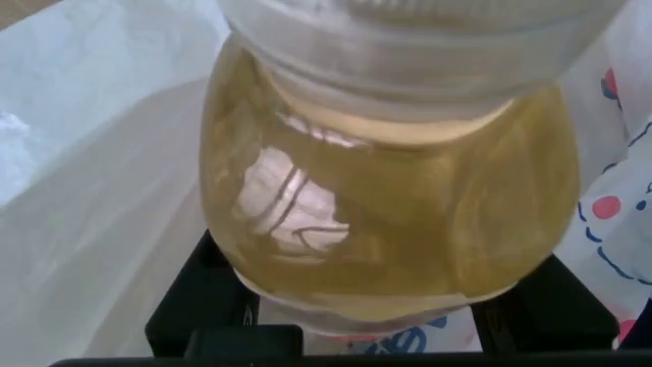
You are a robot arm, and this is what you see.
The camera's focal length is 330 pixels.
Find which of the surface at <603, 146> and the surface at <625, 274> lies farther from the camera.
surface at <603, 146>
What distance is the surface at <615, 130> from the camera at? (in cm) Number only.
16.6
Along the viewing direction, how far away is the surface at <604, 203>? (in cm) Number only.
14.9
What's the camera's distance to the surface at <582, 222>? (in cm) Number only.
15.0
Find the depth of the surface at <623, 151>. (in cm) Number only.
15.6
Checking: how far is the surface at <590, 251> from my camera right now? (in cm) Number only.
14.4
